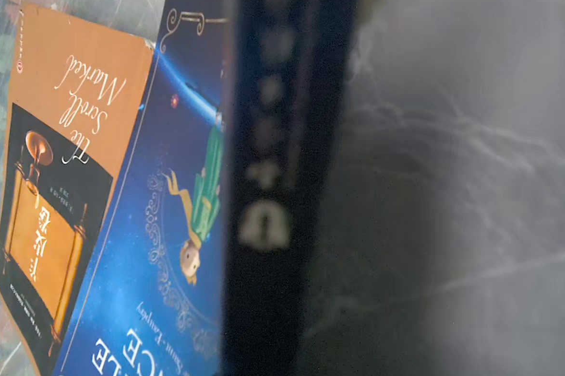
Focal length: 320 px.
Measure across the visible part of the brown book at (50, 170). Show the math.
Physical size ≈ 20.9 cm
Edges: (12, 316), (89, 22)
Apparent size = sqrt((89 - 12)^2 + (316 - 22)^2) = 304 px
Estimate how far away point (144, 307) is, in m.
0.14
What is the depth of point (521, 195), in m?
0.07
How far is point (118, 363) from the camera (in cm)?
14.7
